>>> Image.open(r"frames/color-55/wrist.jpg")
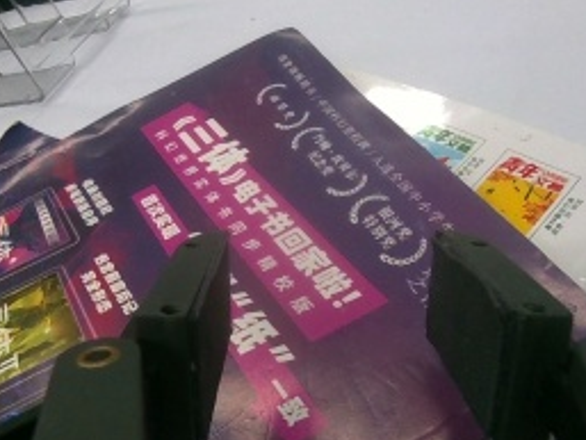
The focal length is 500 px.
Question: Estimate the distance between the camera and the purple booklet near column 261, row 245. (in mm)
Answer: 155 mm

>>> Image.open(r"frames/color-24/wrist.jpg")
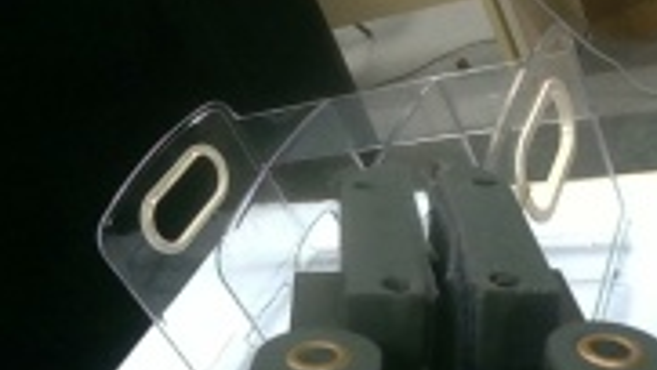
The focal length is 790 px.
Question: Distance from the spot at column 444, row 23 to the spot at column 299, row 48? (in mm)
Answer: 1142 mm

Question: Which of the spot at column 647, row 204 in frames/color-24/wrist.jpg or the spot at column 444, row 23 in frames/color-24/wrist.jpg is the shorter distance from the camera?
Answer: The spot at column 647, row 204 in frames/color-24/wrist.jpg

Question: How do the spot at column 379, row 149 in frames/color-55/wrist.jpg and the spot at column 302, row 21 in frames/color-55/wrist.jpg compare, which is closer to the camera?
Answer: The spot at column 379, row 149 in frames/color-55/wrist.jpg

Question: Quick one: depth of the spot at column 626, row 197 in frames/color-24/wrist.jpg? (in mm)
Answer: 482 mm

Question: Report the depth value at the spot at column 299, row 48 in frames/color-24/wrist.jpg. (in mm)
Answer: 1582 mm

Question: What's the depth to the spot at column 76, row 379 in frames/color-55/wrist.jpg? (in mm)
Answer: 61 mm

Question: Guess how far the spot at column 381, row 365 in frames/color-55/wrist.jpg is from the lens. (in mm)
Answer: 120 mm

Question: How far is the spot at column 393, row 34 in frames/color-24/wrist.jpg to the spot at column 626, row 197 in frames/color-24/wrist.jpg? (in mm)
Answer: 2321 mm

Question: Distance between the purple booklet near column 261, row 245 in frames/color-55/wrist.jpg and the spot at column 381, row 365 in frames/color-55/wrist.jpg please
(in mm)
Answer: 55 mm

